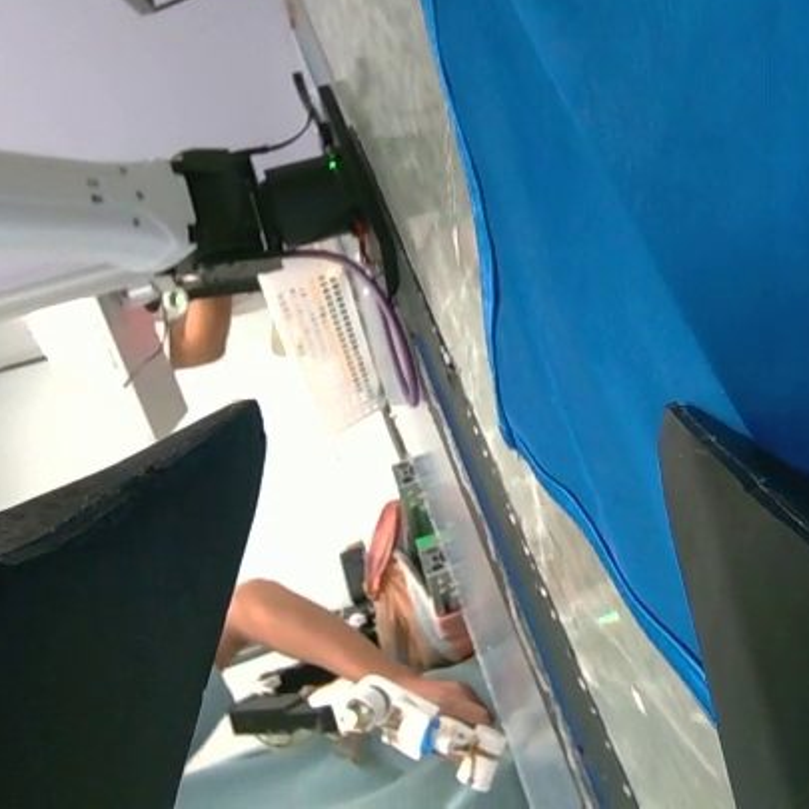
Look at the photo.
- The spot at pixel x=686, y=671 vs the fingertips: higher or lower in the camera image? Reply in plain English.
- In the camera image, the spot at pixel x=686, y=671 appears lower than the fingertips.
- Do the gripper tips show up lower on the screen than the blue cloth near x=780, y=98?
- Yes.
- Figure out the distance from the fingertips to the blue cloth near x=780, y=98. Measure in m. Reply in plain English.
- Measured from the fingertips, the blue cloth near x=780, y=98 is 0.083 m away.
